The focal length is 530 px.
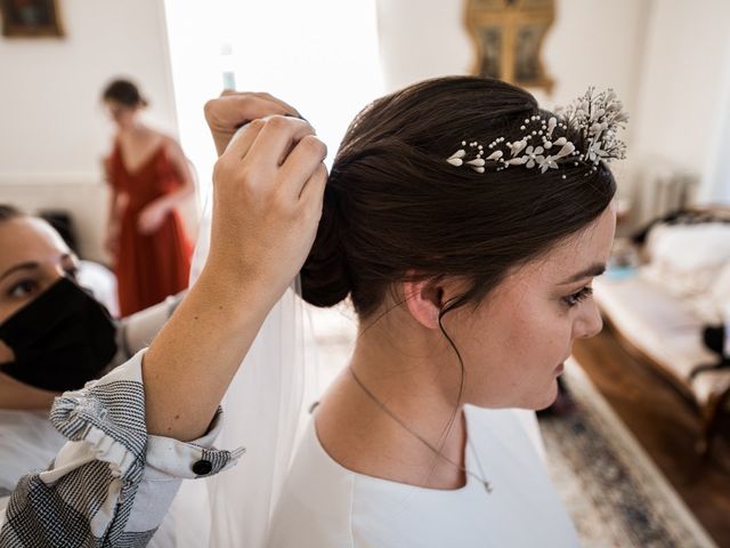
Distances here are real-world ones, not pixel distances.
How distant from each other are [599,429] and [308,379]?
2.12 m

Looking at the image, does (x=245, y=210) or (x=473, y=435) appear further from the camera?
(x=473, y=435)

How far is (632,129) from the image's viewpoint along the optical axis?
4.64 meters

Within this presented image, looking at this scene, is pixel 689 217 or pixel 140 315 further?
pixel 689 217

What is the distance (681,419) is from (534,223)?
262 cm

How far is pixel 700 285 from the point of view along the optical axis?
3.07 meters

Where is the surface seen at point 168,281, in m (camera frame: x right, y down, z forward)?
(-1.16, 0.04, 3.14)

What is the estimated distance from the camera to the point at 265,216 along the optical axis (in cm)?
52

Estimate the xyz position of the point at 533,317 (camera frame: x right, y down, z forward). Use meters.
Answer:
(0.23, 0.06, 0.73)

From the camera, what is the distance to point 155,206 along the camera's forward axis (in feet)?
9.65

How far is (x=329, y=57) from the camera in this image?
2363 millimetres

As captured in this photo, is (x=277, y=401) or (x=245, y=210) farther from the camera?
(x=277, y=401)

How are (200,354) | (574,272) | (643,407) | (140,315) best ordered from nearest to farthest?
(200,354), (574,272), (140,315), (643,407)

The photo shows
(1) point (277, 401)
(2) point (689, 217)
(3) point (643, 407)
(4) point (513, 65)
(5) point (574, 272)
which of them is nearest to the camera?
(5) point (574, 272)

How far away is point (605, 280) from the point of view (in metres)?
3.56

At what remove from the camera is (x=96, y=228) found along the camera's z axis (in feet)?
14.9

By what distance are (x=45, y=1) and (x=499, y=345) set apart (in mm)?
4734

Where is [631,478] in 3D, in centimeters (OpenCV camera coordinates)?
(117, 90, 234)

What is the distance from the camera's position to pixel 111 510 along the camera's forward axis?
524 millimetres

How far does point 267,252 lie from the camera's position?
52cm

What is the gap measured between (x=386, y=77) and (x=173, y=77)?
1.81 meters

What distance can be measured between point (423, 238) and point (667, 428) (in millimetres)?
2580

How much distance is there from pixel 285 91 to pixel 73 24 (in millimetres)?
2937
